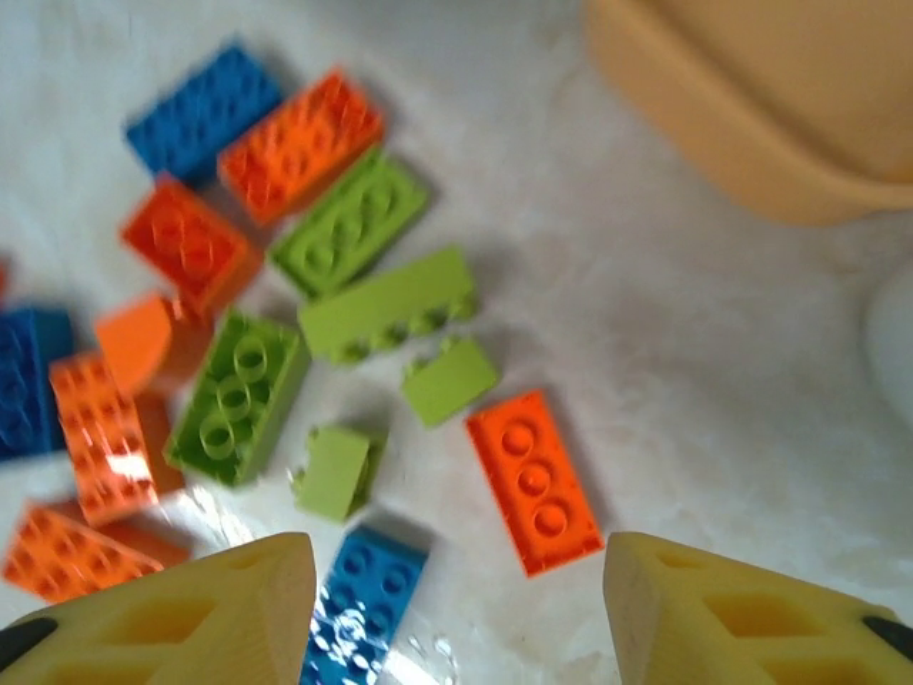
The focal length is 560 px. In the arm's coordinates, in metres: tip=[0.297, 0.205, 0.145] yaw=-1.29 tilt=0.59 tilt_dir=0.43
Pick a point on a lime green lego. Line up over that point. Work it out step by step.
Lime green lego: pixel (258, 360)
Where the gripper would land: (490, 484)
Error right in the picture: about -0.089 m
Error up in the picture: about 0.049 m
Picture right, in the arm's axes = (cos(yaw), sin(yaw)) = (cos(-1.29), sin(-1.29)) = (0.277, -0.961)
Picture up, in the arm's axes = (-sin(yaw), cos(yaw)) = (0.961, 0.277)
Move = error right * picture right + error up * picture up = -0.089 * (0.277, -0.961) + 0.049 * (0.961, 0.277) = (0.022, 0.099) m
Target = tip + move = (0.297, 0.205) + (0.022, 0.099) = (0.319, 0.304) m
Distance to move = sqrt(0.022^2 + 0.099^2) = 0.101 m
Lined up already (within 0.02 m)? 0.101 >= 0.02, so no
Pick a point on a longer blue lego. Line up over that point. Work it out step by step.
Longer blue lego: pixel (365, 592)
Where the gripper would land: (490, 484)
Error right in the picture: about -0.046 m
Error up in the picture: about -0.039 m
Picture right, in the arm's axes = (cos(yaw), sin(yaw)) = (cos(-1.29), sin(-1.29)) = (0.277, -0.961)
Picture up, in the arm's axes = (-sin(yaw), cos(yaw)) = (0.961, 0.277)
Move = error right * picture right + error up * picture up = -0.046 * (0.277, -0.961) + (-0.039) * (0.961, 0.277) = (-0.050, 0.033) m
Target = tip + move = (0.297, 0.205) + (-0.050, 0.033) = (0.247, 0.238) m
Distance to move = sqrt((-0.050)^2 + 0.033^2) = 0.060 m
Lined up already (within 0.02 m)? 0.060 >= 0.02, so no
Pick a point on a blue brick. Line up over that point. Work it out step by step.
Blue brick: pixel (179, 139)
Where the gripper would land: (490, 484)
Error right in the picture: about -0.122 m
Error up in the picture: about 0.138 m
Picture right, in the arm's axes = (cos(yaw), sin(yaw)) = (cos(-1.29), sin(-1.29)) = (0.277, -0.961)
Picture up, in the arm's axes = (-sin(yaw), cos(yaw)) = (0.961, 0.277)
Move = error right * picture right + error up * picture up = -0.122 * (0.277, -0.961) + 0.138 * (0.961, 0.277) = (0.099, 0.155) m
Target = tip + move = (0.297, 0.205) + (0.099, 0.155) = (0.396, 0.360) m
Distance to move = sqrt(0.099^2 + 0.155^2) = 0.184 m
Lined up already (within 0.02 m)? 0.184 >= 0.02, so no
